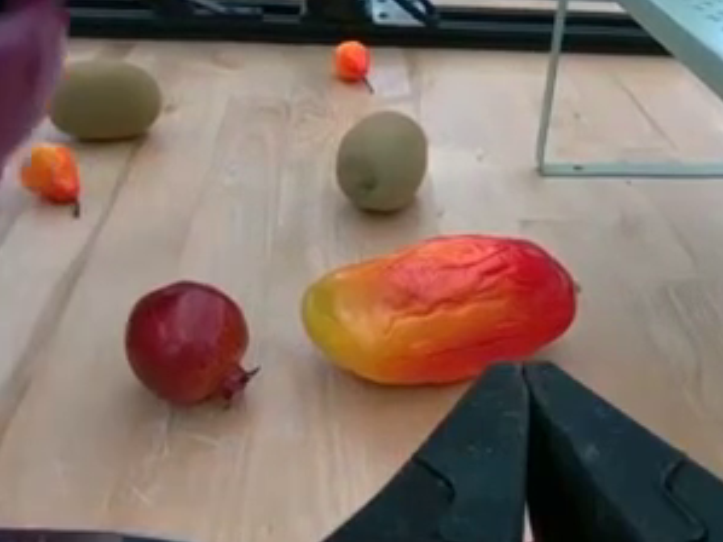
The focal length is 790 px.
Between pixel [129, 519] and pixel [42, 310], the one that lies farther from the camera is pixel [42, 310].
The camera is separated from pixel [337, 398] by 0.340m.
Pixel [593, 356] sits 0.362m from the camera.
